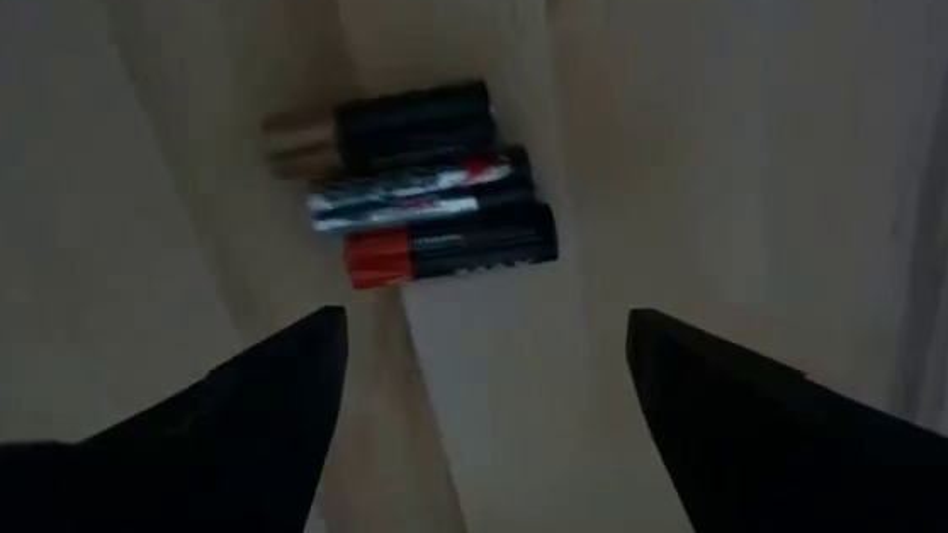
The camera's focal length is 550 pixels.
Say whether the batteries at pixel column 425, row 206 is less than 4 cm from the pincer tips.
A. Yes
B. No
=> A
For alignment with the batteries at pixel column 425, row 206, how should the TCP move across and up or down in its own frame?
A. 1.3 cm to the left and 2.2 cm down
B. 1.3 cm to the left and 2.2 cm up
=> B
